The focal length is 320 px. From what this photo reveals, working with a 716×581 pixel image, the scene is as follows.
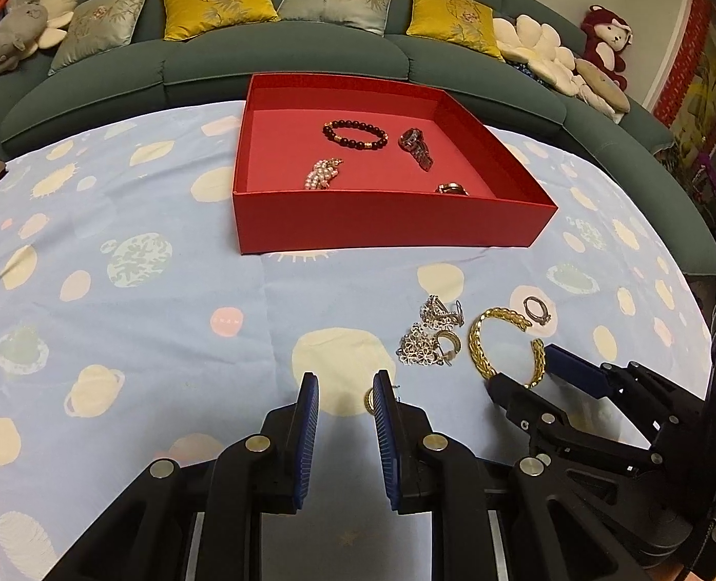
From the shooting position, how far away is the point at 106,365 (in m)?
0.134

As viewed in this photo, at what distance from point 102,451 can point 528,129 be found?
4.321ft

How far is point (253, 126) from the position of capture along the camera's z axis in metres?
0.294

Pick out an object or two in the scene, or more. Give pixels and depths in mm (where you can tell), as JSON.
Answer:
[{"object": "dark bead bracelet", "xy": [355, 131]}, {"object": "blue planet-print cloth", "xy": [138, 294], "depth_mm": 164}, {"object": "green sofa", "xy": [190, 73], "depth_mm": 616}, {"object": "red box", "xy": [386, 221], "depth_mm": 196}, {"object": "watch", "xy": [416, 146], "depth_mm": 305}, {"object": "gold open bangle", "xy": [504, 345]}]

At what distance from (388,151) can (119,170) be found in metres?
0.273

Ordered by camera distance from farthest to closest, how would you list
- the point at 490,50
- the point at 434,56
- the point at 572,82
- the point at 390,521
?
the point at 572,82 > the point at 490,50 > the point at 434,56 > the point at 390,521

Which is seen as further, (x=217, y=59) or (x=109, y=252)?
(x=217, y=59)

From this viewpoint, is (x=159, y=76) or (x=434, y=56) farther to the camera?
(x=434, y=56)

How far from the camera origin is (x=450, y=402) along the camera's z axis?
0.160m

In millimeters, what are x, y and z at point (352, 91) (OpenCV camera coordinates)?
(-5, -238, 326)

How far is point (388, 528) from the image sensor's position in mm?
116

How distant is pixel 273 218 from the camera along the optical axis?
0.175 meters

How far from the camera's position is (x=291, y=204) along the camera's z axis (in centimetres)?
16.9

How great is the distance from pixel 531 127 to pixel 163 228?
121.0cm

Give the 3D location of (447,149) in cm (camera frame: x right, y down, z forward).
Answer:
(10.3, -16.1, 33.0)

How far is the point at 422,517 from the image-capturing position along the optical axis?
0.121 m

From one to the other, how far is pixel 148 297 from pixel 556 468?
0.212 m

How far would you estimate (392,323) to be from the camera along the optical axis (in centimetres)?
18.4
